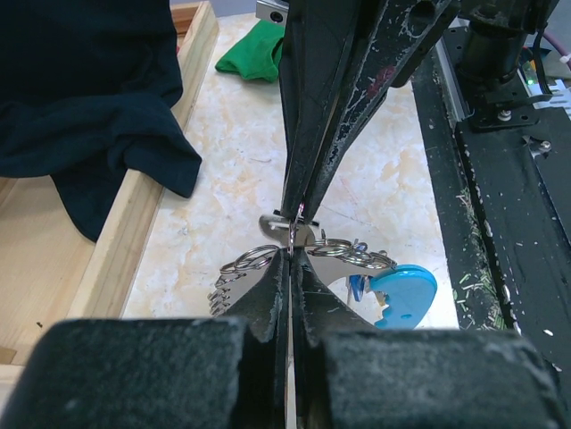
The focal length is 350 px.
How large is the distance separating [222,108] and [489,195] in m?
0.347

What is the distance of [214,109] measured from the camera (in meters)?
0.484

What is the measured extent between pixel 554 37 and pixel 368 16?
47.7 centimetres

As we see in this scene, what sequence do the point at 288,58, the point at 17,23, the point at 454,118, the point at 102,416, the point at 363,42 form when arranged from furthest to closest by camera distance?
1. the point at 454,118
2. the point at 17,23
3. the point at 288,58
4. the point at 363,42
5. the point at 102,416

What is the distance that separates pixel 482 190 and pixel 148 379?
14.89 inches

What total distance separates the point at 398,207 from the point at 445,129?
142 mm

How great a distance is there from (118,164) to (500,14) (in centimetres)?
41.3

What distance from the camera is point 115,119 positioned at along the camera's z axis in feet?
1.169

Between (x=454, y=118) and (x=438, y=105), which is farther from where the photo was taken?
(x=438, y=105)

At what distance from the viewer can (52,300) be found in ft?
1.156

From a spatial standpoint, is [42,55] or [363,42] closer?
[363,42]

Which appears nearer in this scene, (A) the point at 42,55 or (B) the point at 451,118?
(A) the point at 42,55

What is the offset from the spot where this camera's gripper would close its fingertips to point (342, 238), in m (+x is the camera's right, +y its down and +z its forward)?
(0.051, 0.004, 0.197)

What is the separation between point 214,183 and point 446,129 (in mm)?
287

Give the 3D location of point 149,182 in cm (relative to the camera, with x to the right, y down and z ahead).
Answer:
(-15.5, -3.6, 38.3)

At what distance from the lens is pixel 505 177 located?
35.0 centimetres

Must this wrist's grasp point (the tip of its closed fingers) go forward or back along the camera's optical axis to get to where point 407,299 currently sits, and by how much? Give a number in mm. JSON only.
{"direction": "forward", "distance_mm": 30}

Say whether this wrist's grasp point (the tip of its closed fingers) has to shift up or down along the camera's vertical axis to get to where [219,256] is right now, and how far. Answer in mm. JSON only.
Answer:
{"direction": "down", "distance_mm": 23}

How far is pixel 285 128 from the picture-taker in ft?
0.506

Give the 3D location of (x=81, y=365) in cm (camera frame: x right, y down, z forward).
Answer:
(-2.0, 1.4, 3.2)

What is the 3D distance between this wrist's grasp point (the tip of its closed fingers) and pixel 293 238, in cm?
0.9

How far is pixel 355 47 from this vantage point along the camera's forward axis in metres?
0.109

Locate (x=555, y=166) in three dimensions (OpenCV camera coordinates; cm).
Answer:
(26.4, -4.8, 34.3)

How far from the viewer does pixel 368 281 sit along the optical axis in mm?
173

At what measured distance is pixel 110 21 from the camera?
360 mm

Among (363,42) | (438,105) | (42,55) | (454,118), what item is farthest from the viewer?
(438,105)

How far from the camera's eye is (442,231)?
348 mm
